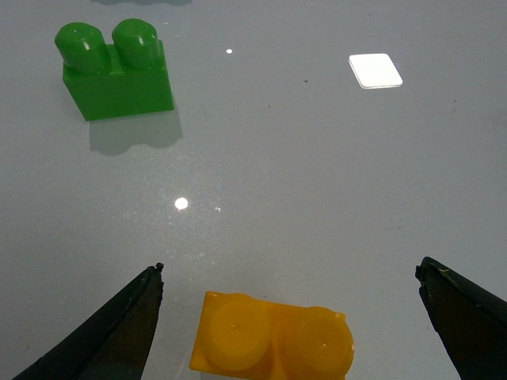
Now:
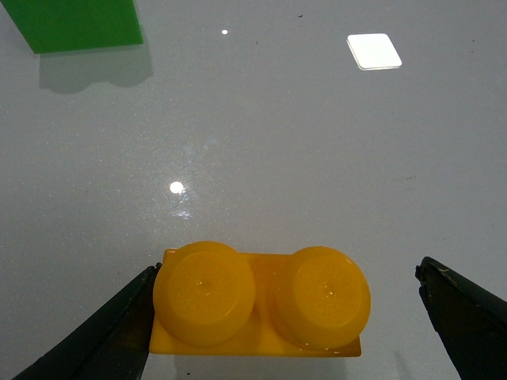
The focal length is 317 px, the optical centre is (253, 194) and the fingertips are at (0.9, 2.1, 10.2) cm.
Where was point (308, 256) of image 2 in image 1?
[310, 314]
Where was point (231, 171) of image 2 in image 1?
[249, 223]
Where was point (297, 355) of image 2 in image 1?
out of view
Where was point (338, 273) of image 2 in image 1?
[331, 330]
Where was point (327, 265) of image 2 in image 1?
[323, 323]
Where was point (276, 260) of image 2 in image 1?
[287, 310]
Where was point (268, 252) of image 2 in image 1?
[281, 302]
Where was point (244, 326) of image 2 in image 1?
[261, 359]
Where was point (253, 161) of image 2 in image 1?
[267, 214]
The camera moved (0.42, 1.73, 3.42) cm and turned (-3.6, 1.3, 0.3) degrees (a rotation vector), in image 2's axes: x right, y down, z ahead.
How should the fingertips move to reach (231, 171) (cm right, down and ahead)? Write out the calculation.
Same point in image 1: (249, 223)
Lens distortion: small
With the camera's turn undone = (249, 223) rotated by (3.6, -1.3, -0.3) degrees = (242, 203)
Parallax in y = 203 − 171 = 32 px
Pixels from centre = 203 − 194 = 9 px
Depth = (focal length × move down − pixels from centre × move ahead) ÷ parallax = (317 × 1.73 − 9 × 3.42) ÷ 32 = (548.41 − 30.78) ÷ 32 = 517.63 ÷ 32 = 16.2 cm
Right of the camera = (x − centre x) × depth ÷ focal length = (231 − 253) × 16.2 ÷ 317 = -1.1 cm
Down from the camera = (y − centre y) × depth ÷ focal length = (171 − 194) × 16.2 ÷ 317 = -1.2 cm
Offset = (right, down, depth) − fingertips = (-1.1, -1.2, 16.2) − (0.9, 2.1, 10.2) = (-2.0, -3.3, 6.0) cm
Between the fingers? no
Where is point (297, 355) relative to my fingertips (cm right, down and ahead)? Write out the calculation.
Same point in image 1: out of view, so can't triangulate
Depth by eye ≈ 8.3 cm
Right of the camera = (x − centre x) × depth ÷ focal length = (297 − 253) × 8.3 ÷ 317 = 1.2 cm
Down from the camera = (y − centre y) × depth ÷ focal length = (355 − 194) × 8.3 ÷ 317 = 4.2 cm
Offset = (right, down, depth) − fingertips = (1.2, 4.2, 8.3) − (0.9, 2.1, 10.2) = (0.3, 2.1, -1.9) cm
Between the fingers? maybe
